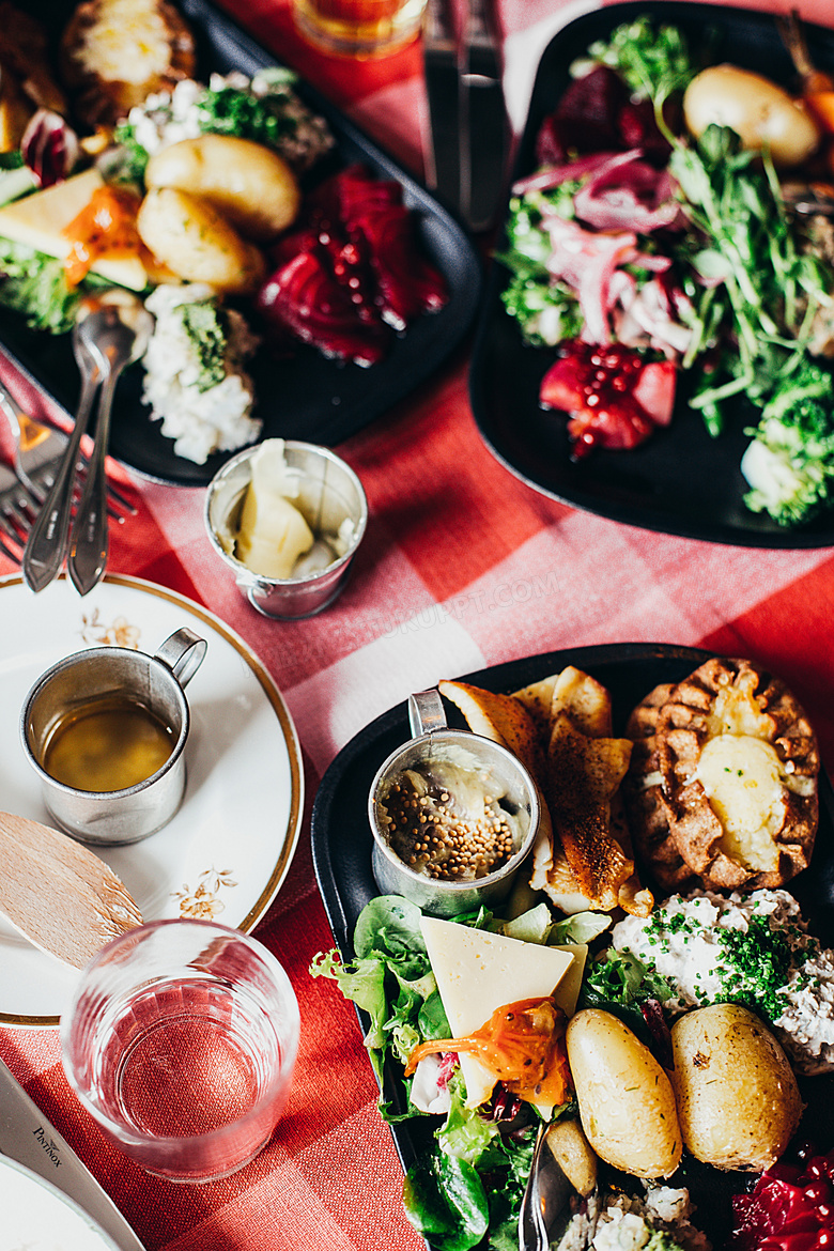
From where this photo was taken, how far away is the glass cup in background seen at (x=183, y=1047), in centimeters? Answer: 46.3 cm
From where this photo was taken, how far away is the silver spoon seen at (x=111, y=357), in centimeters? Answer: 58.0 cm
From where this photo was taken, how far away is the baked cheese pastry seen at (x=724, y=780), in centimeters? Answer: 49.1 cm
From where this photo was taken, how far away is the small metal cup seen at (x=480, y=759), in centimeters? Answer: 47.3 cm
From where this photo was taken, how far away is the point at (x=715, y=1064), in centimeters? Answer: 43.2 cm
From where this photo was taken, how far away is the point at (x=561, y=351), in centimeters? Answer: 63.1 cm
